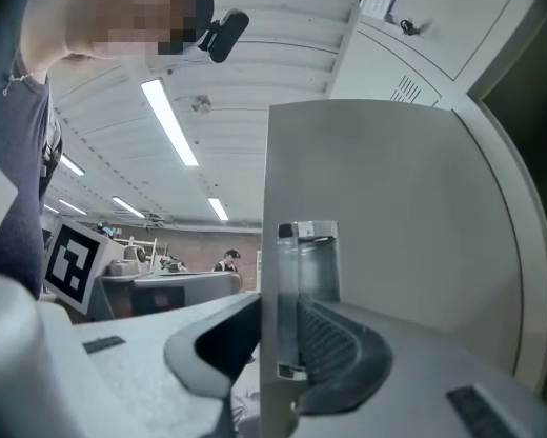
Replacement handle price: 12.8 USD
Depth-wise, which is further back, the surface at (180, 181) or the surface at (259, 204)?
surface at (259, 204)
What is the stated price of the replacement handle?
12.8 USD
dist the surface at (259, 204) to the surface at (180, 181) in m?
1.82
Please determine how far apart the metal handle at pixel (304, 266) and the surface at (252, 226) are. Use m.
4.60
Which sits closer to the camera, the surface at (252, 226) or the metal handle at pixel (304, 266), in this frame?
metal handle at pixel (304, 266)
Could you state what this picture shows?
The picture shows a gripper at the handle of a grey cabinet-like door, with people and ceiling lights visible in a large room.
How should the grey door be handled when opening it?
Grip it securely by its handle and swing it open slowly, keeping clear of anyone standing nearby.
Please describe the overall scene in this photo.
The jaws of a gripper are positioned at a recessed metal handle on a grey door in a large indoor space. A person stands close by on the left, near a black-and-white square marker, and another person is visible in the background. Long, bright lights are mounted on the pale ceiling.
